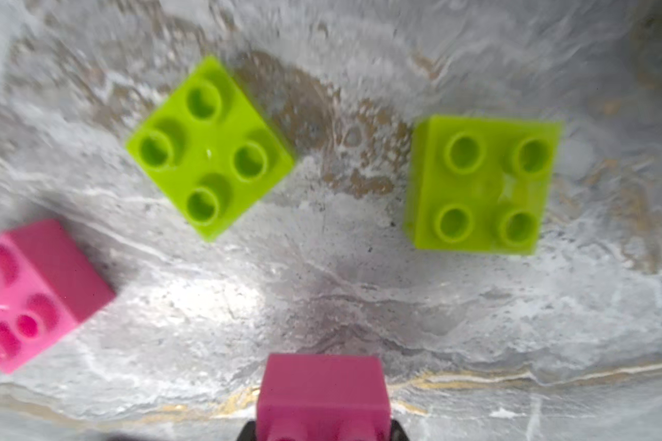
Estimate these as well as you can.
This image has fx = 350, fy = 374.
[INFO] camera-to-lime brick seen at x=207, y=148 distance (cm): 8.7
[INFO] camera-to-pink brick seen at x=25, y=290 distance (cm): 9.9
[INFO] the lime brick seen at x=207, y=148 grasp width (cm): 3.1
